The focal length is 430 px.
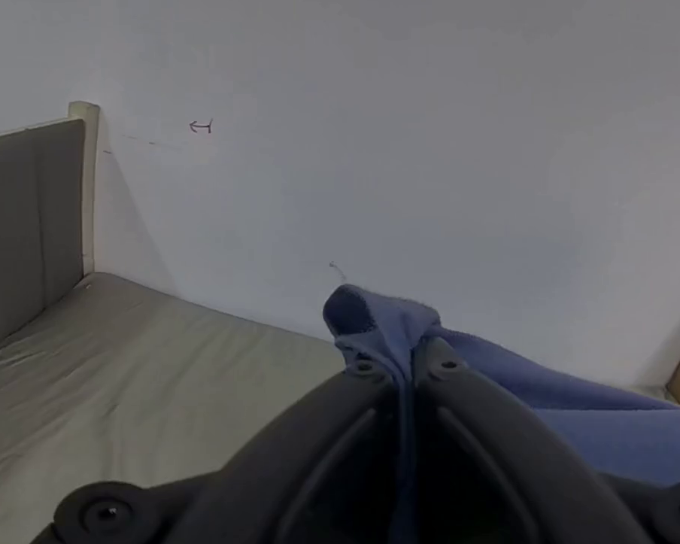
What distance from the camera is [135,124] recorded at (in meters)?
0.81

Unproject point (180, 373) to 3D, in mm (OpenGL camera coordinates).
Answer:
(-290, -195, -756)

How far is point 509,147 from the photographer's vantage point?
28.42 inches

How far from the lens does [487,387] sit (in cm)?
8.8

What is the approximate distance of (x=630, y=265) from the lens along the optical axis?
795 millimetres

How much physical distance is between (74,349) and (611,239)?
1.08 meters

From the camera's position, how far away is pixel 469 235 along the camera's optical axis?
809mm

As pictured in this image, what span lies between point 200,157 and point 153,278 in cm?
32.5

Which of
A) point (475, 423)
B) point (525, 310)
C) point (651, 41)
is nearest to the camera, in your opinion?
point (475, 423)

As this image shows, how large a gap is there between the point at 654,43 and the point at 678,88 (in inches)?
4.36

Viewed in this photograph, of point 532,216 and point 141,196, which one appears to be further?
point 141,196

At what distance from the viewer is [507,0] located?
60.3cm

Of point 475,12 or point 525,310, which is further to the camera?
point 525,310

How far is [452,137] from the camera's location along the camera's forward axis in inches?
28.72

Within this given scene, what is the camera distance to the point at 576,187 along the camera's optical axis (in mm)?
738

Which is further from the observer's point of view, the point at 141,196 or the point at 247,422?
the point at 141,196

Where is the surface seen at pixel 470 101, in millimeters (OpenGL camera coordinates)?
(233, 302, -696)

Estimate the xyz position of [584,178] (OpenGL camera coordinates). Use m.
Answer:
(0.476, 0.165, -0.727)

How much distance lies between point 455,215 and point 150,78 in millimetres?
674

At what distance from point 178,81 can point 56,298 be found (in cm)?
53.0

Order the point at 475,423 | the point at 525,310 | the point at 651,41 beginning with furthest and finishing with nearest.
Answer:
the point at 525,310 > the point at 651,41 > the point at 475,423

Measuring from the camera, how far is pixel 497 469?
0.224 ft

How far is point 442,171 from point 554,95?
0.26 metres
